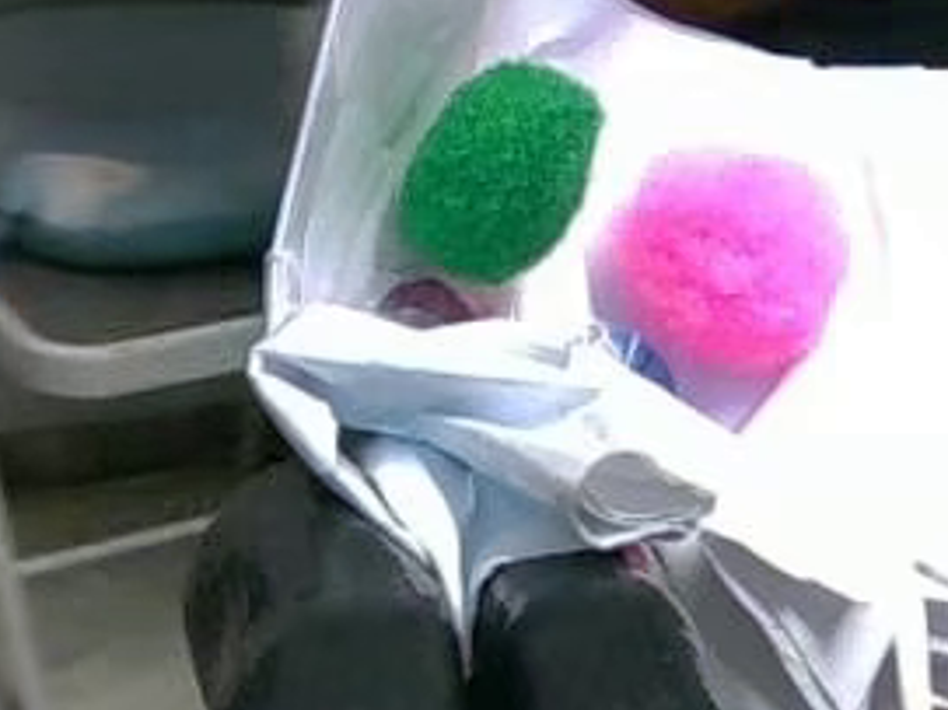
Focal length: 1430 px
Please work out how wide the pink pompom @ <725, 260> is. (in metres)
0.019 metres
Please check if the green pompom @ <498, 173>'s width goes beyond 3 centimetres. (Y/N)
N
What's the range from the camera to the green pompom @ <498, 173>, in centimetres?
10.6 centimetres
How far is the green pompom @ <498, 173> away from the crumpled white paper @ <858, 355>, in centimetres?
3.5 centimetres
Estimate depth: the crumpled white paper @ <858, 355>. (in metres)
0.116 metres
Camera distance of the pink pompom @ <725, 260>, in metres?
0.110 metres
